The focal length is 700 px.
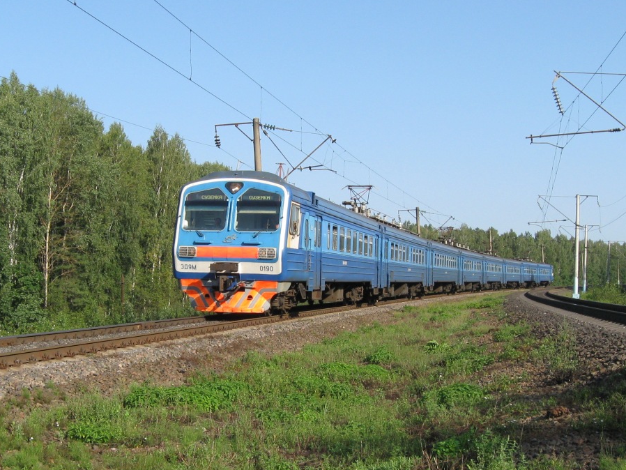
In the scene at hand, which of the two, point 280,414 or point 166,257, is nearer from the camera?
point 280,414

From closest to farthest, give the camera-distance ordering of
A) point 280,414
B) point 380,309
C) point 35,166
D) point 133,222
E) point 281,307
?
point 280,414, point 281,307, point 380,309, point 35,166, point 133,222

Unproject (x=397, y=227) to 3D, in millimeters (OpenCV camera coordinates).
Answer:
(3907, -338, 32433)

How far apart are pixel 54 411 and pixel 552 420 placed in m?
5.25

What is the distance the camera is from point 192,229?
55.2ft

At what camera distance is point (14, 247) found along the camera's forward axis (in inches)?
1365

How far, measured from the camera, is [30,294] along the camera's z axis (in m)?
30.7

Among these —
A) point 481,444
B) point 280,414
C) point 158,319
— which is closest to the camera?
point 481,444

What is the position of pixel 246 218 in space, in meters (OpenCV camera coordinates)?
(-1.57, -0.39, 16.56)

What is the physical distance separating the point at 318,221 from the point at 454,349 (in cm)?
605

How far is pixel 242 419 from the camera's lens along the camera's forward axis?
27.1 feet

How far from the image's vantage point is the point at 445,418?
311 inches

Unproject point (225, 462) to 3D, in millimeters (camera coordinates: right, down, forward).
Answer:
(-823, 2147, 6646)

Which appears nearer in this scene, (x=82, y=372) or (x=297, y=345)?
(x=82, y=372)

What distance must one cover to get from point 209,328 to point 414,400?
637cm

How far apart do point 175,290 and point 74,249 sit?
25.7ft

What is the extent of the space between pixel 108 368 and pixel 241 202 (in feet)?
24.1

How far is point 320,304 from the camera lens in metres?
27.1

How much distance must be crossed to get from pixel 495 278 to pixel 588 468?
177 feet

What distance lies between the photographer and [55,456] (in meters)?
6.43

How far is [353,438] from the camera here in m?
7.44

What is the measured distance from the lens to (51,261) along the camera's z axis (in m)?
38.8

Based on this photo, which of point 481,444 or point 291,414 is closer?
point 481,444
